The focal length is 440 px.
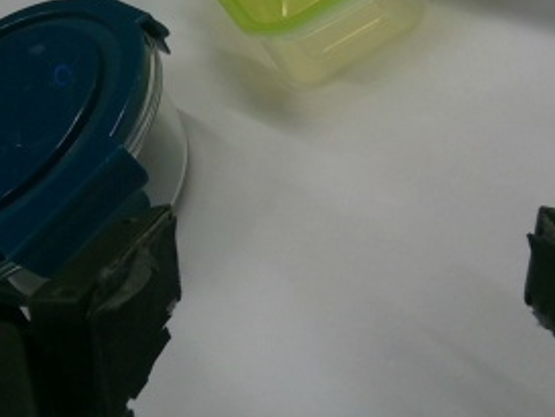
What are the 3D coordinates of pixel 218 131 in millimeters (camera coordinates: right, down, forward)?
(-31, -41, 240)

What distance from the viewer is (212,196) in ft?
0.721

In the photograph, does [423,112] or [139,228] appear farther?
[423,112]

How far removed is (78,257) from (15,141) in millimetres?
123

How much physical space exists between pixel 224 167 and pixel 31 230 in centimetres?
9.5

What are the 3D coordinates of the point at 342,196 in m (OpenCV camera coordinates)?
(0.029, -0.005, 0.195)

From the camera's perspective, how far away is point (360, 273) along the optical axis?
17.5cm

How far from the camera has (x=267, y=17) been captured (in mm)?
198

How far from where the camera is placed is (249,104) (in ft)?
0.793

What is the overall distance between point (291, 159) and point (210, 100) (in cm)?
7.0

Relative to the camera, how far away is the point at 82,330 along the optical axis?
2.57 inches

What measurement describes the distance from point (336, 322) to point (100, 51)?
0.147 metres

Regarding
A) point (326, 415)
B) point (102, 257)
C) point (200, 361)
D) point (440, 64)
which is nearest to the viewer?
point (102, 257)

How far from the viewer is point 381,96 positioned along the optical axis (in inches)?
8.41

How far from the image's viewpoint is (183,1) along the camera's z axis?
12.31 inches

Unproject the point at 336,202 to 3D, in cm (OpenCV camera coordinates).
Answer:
(2.6, -0.3, 19.5)

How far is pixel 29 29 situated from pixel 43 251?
119 mm

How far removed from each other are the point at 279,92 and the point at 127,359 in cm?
18.8

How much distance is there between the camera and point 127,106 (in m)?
0.167

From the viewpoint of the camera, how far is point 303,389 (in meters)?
0.162

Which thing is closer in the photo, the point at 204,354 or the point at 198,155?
the point at 204,354

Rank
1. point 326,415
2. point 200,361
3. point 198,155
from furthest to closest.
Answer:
point 198,155 → point 200,361 → point 326,415

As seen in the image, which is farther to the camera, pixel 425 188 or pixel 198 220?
pixel 198 220
